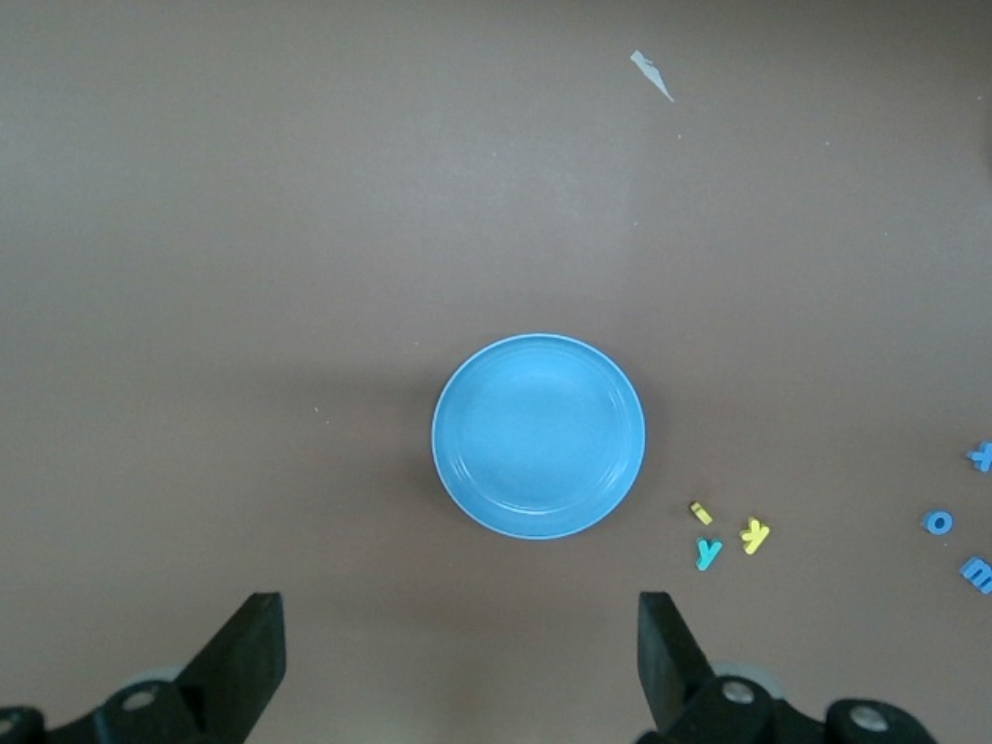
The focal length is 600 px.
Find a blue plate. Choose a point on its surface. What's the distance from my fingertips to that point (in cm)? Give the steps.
Where the fingertips would meet: pixel (463, 605), depth ~ 16.4 cm
Blue plate: pixel (538, 417), depth ~ 57.4 cm
Ahead = object depth - fingertip depth = 57.4 - 16.4 = 41.0 cm
Right of the fingertips ~ 4.6 cm
Down from the fingertips ~ -2.5 cm
Total distance = sqrt(ahead**2 + right**2 + down**2) = sqrt(41.0**2 + 4.6**2 + (-2.5)**2) = 41.3 cm
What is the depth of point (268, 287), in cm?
55.4
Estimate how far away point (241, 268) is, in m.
0.55
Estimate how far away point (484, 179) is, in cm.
54.1
